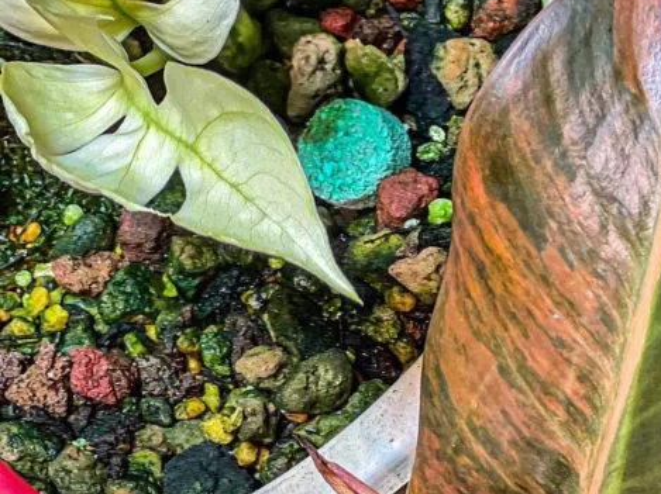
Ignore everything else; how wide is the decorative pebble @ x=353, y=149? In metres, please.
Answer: Around 0.018 metres, I'd say.
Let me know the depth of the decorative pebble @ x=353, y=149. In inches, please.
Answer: Estimated at 13.7 inches.
